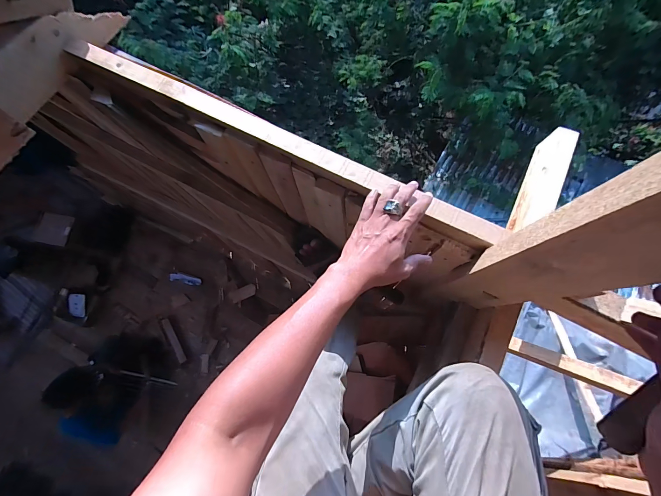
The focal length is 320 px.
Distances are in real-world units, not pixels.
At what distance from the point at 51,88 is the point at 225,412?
686mm

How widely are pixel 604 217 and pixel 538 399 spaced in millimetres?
2654

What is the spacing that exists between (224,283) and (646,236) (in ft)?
8.686

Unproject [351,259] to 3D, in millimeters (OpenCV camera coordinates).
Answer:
(26, 15, 407)

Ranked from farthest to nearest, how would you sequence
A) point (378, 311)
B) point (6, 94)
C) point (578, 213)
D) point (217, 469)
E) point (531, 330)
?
point (531, 330) → point (378, 311) → point (6, 94) → point (578, 213) → point (217, 469)

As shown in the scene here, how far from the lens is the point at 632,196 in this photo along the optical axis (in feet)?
0.672

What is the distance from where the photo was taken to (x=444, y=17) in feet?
7.508

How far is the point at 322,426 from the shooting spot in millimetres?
471

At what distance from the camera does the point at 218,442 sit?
0.249 m

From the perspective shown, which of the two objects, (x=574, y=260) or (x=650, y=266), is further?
(x=574, y=260)

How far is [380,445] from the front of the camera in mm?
486

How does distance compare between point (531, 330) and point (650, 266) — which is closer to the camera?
point (650, 266)

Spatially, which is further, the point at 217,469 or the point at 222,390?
the point at 222,390

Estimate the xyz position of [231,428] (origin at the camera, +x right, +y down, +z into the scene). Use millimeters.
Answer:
(-81, 148, 263)

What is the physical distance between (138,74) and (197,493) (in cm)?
62.2

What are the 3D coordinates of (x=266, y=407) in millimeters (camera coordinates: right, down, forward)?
(-57, 141, 284)

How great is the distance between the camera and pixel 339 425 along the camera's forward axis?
0.500 metres

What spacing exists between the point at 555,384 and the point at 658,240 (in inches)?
103.76

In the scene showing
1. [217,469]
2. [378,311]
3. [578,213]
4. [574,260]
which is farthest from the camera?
[378,311]

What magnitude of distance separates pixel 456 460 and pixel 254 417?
0.271 meters

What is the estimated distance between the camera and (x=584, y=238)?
0.259 m

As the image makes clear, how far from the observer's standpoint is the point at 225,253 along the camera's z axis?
262.9 centimetres

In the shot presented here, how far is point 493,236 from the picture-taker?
0.446 metres
